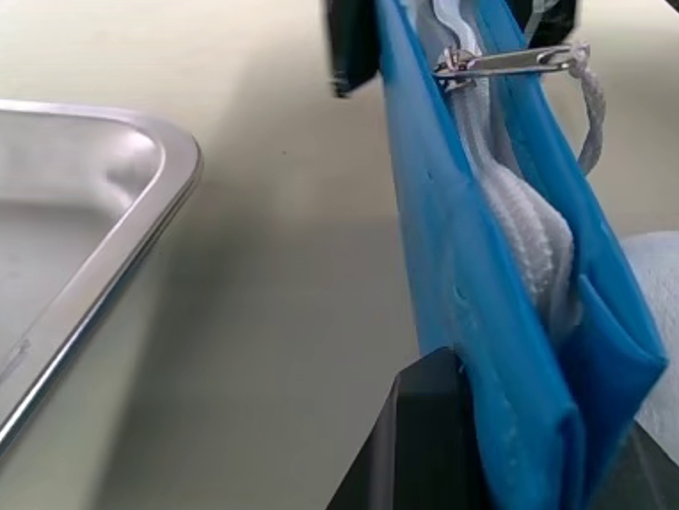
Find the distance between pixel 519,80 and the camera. 10.2 centimeters
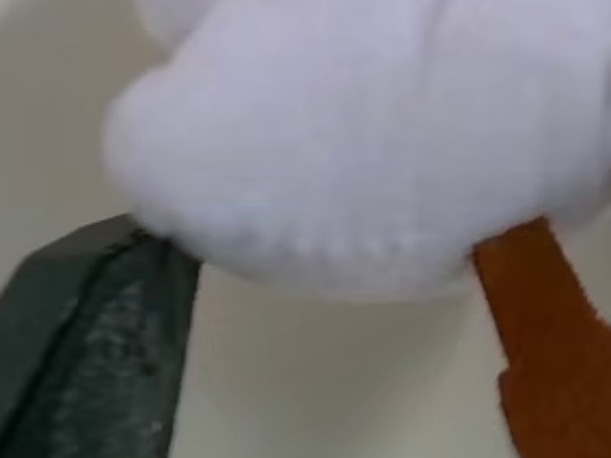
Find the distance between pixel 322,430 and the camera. 11.5 centimeters
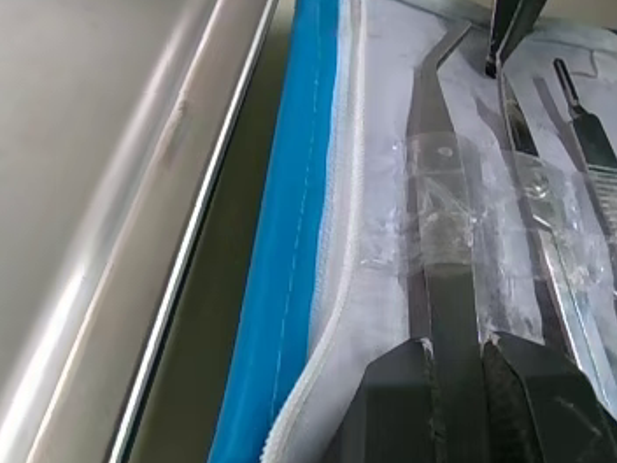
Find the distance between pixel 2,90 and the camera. 17.8 centimeters
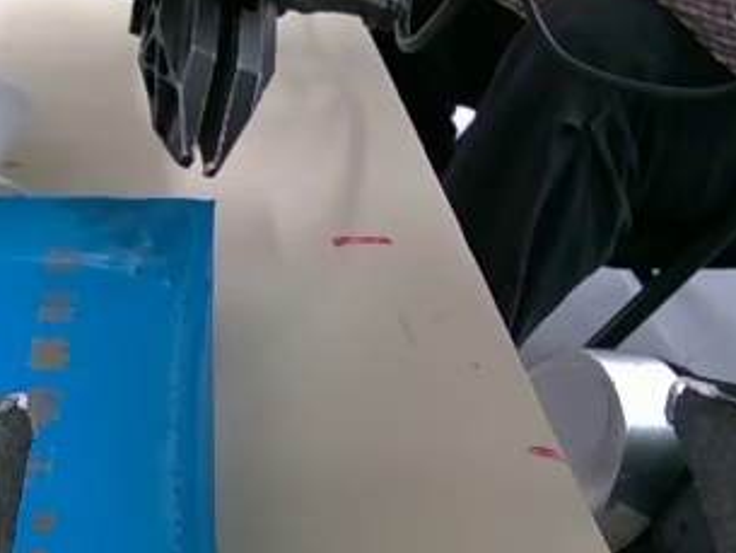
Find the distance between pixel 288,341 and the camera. 26.9 centimeters
